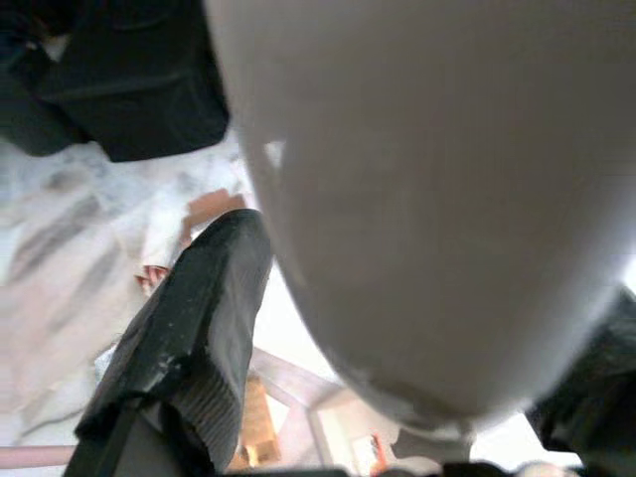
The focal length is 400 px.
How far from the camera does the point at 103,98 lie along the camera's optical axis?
90.5cm

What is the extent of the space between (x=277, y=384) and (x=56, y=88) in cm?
81.3

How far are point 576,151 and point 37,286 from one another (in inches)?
45.19

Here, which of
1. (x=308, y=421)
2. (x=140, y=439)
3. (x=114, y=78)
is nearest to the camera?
(x=140, y=439)

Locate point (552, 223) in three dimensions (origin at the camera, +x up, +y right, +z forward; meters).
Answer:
(0.002, 0.044, 0.075)

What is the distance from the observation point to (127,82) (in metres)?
0.870

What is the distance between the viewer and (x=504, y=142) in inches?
2.95

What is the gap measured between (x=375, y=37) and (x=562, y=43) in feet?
0.115

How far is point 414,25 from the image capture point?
0.079m

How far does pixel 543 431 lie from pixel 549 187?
4.3cm

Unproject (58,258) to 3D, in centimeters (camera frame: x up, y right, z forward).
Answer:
(-6.1, -64.0, 98.6)

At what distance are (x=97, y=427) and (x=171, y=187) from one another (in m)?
1.039

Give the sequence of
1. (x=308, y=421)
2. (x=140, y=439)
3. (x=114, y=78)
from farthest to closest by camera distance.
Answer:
1. (x=114, y=78)
2. (x=308, y=421)
3. (x=140, y=439)

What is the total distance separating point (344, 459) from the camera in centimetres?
69.5

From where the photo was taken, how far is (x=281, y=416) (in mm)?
744

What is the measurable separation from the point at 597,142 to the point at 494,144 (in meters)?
0.018

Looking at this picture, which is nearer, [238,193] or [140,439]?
[140,439]

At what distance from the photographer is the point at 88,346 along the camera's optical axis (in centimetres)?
86.6

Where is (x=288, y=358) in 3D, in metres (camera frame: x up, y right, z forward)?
(-0.244, -0.057, 0.791)

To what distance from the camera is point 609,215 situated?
0.075 meters

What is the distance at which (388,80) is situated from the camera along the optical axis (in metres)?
0.083

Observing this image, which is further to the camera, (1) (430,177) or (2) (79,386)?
(2) (79,386)

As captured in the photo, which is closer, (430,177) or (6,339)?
(430,177)
